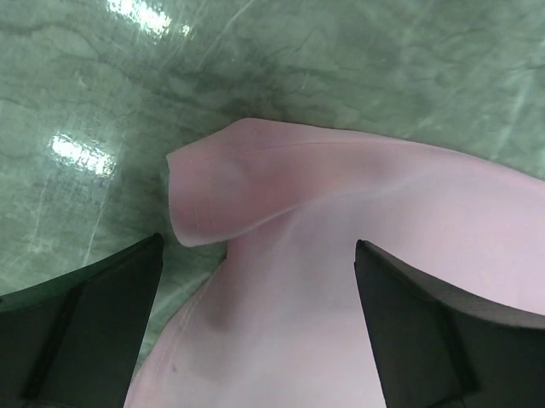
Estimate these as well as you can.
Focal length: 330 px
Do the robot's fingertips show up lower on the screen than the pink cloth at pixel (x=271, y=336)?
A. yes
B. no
B
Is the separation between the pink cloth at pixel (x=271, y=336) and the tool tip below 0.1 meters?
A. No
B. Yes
B
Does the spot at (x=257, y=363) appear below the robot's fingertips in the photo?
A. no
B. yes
B
